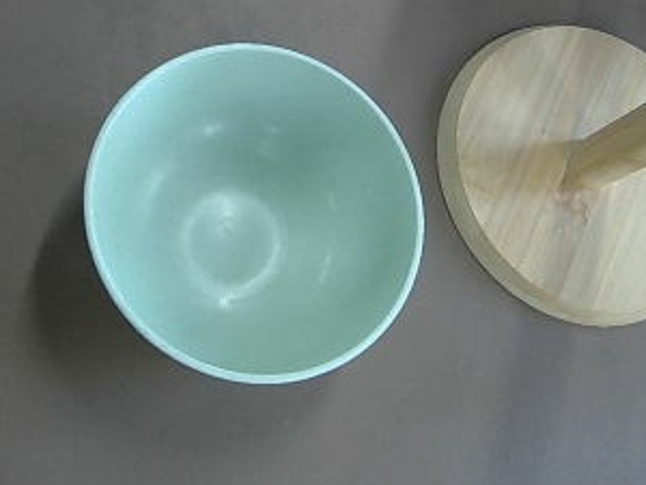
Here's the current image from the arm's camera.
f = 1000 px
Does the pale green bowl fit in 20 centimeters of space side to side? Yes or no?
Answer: Yes.
